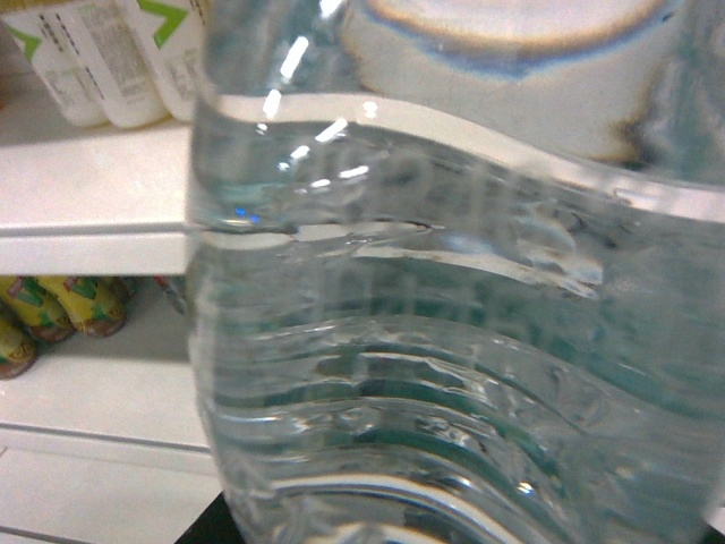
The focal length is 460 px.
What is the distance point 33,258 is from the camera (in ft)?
1.066

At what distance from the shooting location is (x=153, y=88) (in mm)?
393

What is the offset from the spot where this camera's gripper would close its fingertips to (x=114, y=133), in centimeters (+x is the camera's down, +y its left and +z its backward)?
(-16.6, 25.3, -32.3)

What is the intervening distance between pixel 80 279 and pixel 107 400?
0.164 metres

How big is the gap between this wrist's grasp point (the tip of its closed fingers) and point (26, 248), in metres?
0.342

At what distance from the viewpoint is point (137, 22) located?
13.39 inches

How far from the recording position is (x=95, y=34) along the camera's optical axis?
0.356 meters

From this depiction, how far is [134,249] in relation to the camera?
29.5 cm

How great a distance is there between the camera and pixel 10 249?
12.80 inches

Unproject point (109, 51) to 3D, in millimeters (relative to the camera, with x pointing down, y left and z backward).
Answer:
(-190, 215, -364)

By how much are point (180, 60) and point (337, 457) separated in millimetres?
352

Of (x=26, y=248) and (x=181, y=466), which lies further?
(x=181, y=466)

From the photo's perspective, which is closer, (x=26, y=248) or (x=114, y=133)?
(x=26, y=248)

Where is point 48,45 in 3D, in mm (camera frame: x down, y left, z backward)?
(-206, 281, -387)

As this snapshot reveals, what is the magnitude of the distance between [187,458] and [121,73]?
1.280ft

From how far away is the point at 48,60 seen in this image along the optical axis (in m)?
0.394

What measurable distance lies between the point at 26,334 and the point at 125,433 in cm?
24.6

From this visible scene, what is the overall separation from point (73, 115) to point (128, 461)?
0.383m

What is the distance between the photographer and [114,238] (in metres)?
0.294

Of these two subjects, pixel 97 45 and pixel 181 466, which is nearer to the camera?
pixel 97 45

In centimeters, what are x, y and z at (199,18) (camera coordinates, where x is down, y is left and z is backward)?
(-20.4, 13.3, -34.3)

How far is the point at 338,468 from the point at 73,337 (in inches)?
27.60

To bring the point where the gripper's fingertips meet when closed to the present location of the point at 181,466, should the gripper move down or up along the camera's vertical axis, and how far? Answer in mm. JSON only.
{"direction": "down", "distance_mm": 183}

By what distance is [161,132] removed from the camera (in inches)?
15.89
